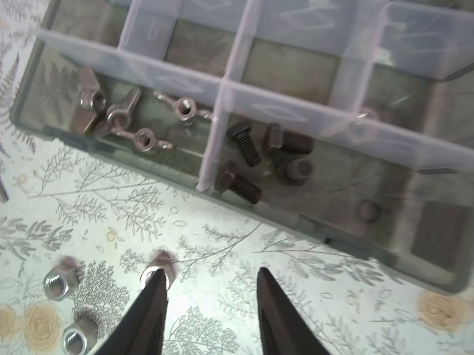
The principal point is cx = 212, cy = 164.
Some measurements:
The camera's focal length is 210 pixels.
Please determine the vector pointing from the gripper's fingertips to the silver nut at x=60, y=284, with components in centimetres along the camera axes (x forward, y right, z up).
8.9, -13.2, -4.9

